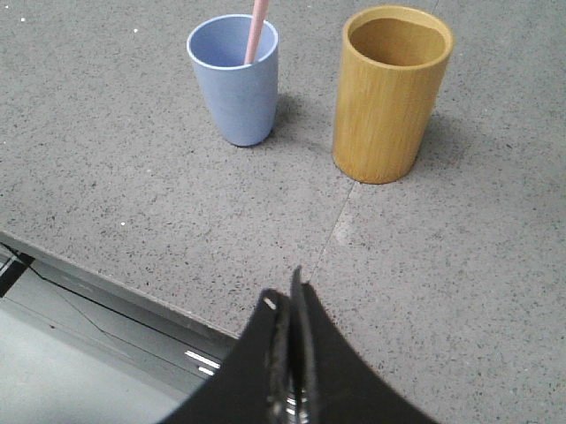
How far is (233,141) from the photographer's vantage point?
1.446 ft

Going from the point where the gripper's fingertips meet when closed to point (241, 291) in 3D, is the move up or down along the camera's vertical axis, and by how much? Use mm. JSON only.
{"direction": "down", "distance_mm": 41}

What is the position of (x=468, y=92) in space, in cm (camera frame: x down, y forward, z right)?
(-11.9, 47.8, 20.5)

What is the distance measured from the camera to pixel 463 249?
0.366 meters

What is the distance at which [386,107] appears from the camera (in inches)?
13.10

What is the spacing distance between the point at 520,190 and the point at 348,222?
0.528 ft

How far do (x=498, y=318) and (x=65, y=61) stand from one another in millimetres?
546

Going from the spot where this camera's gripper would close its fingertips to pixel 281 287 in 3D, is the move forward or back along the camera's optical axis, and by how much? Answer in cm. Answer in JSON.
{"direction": "forward", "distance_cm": 23.7}

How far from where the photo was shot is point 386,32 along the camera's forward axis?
36.1 centimetres

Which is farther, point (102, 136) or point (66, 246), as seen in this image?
point (102, 136)

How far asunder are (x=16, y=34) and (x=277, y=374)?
0.666 m

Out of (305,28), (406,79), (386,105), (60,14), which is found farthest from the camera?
(60,14)

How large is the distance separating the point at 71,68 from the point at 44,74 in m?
0.031

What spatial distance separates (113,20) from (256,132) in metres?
0.315

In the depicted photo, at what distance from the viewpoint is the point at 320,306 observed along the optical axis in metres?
0.101

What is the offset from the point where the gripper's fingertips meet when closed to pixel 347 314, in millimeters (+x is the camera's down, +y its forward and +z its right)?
(55, 222, 49)

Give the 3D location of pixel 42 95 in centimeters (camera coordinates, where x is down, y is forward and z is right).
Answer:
(-12.2, 50.7, -27.5)

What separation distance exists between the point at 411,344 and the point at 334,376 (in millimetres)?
275

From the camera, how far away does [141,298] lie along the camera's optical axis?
0.362 m

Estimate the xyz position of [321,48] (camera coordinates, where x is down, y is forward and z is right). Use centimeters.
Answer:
(-18.9, 53.6, 5.1)

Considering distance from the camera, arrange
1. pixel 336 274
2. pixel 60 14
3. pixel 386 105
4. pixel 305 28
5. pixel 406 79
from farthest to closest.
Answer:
1. pixel 60 14
2. pixel 305 28
3. pixel 336 274
4. pixel 386 105
5. pixel 406 79

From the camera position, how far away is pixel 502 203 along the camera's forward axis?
392 millimetres

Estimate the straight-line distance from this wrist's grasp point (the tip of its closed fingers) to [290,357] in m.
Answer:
0.019

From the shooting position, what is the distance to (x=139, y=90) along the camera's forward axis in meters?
0.505

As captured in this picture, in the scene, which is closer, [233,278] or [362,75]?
[362,75]

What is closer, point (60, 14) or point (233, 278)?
point (233, 278)

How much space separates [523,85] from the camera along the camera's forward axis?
1.578ft
